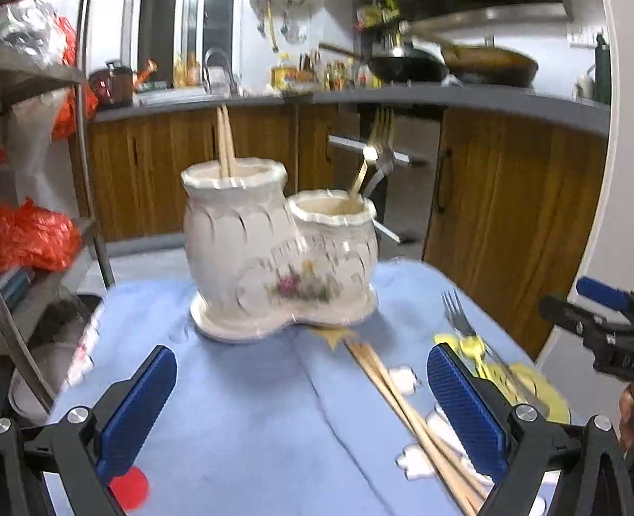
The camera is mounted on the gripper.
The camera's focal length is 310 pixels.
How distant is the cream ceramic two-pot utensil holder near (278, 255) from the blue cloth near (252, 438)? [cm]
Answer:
About 13.9 cm
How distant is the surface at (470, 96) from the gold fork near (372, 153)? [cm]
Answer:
About 36.4 cm
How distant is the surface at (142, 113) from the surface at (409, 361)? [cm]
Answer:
About 152.9 cm
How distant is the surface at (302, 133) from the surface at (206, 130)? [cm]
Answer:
About 47.7 cm
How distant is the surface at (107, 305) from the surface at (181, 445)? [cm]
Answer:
About 20.0 cm
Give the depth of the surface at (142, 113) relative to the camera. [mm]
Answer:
About 1210 mm
